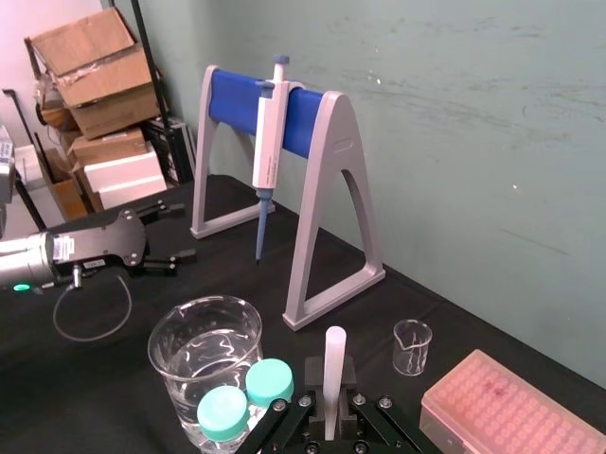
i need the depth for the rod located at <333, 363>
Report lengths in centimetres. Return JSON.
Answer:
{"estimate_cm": 14.5}
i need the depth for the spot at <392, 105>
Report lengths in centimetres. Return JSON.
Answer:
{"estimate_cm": 76.9}
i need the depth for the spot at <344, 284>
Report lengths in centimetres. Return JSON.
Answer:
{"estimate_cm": 51.5}
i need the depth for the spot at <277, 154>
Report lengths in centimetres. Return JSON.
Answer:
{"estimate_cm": 42.9}
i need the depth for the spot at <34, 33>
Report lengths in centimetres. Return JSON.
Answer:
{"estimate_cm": 192.1}
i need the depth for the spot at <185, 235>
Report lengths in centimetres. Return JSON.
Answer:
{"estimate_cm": 67.1}
